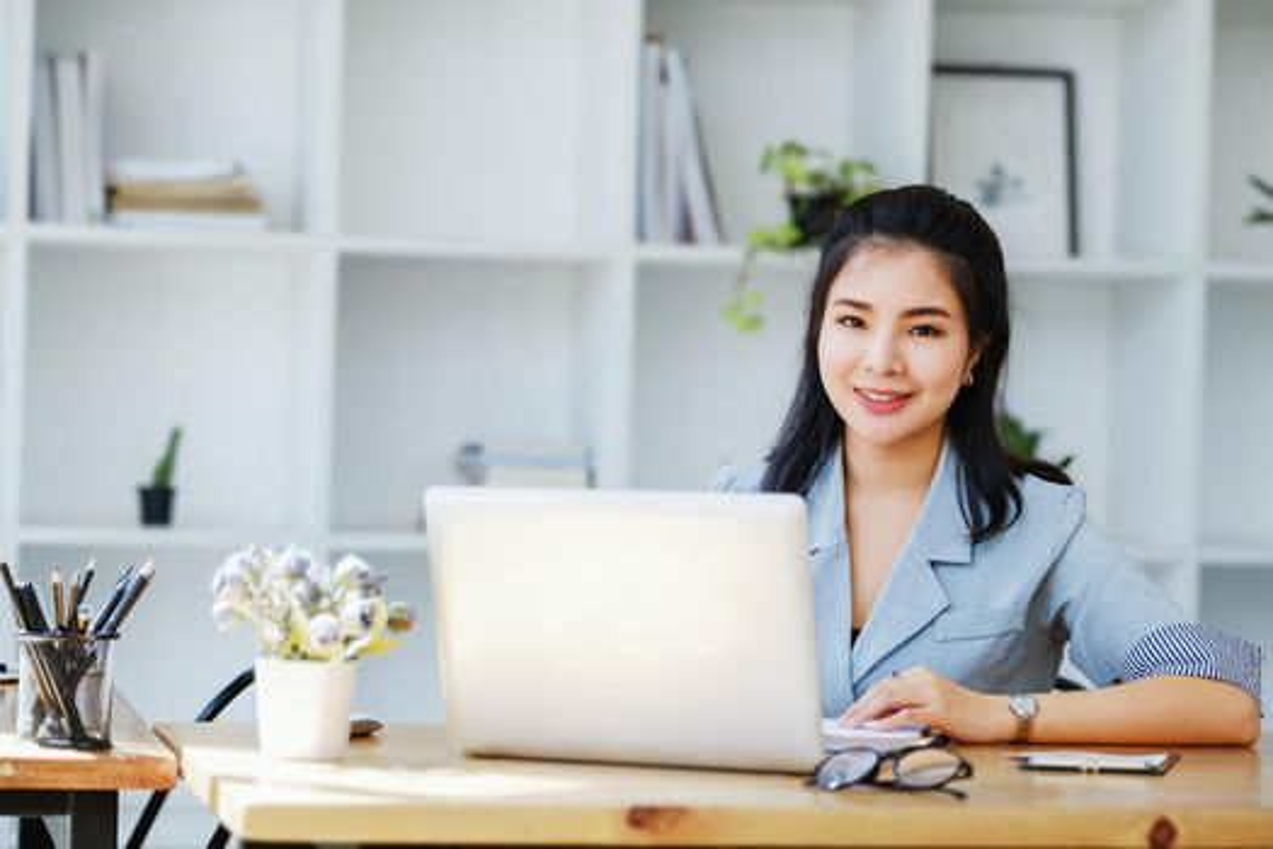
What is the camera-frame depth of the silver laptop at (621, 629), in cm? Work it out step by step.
Opposite edges: (436, 629), (813, 629)
Actual size across the line of sight ~ 34.1 cm
Size in the image = 813 - 436 = 377 px
Focal length ~ 2320 px
Depth = focal length * actual size / size in the image = 2320 * 34.1 / 377 = 209.8 cm
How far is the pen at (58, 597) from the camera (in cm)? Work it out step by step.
Opposite edges: (56, 568), (60, 631)
Actual size across the line of sight ~ 6.3 cm
Size in the image = sqrt((60 - 56)**2 + (631 - 568)**2) = 63 px
Depth = focal length * actual size / size in the image = 2320 * 6.3 / 63 = 232.0 cm
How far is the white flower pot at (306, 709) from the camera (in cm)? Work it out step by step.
Opposite edges: (306, 660), (306, 761)
Actual size across the line of sight ~ 9.2 cm
Size in the image = 761 - 660 = 101 px
Depth = focal length * actual size / size in the image = 2320 * 9.2 / 101 = 211.3 cm
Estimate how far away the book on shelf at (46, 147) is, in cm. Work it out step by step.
Opposite edges: (47, 53), (46, 221)
Actual size across the line of sight ~ 29.9 cm
Size in the image = sqrt((47 - 46)**2 + (221 - 53)**2) = 168 px
Depth = focal length * actual size / size in the image = 2320 * 29.9 / 168 = 412.9 cm
